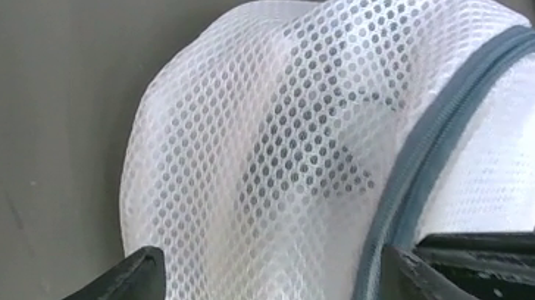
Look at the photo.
Prompt: Where does the ribbed grey-blue zipper tape sit laterally compared with the fingertips? No need to be exact.
Response: right 4 cm

Prompt: What is the current distance between the fingertips and the laundry bag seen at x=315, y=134? No need to be exact.
Response: 5 cm

Prompt: How far is the ribbed grey-blue zipper tape in front of your fingers, counting only the gripper's forward direction? No need to be exact.
Response: 3 cm

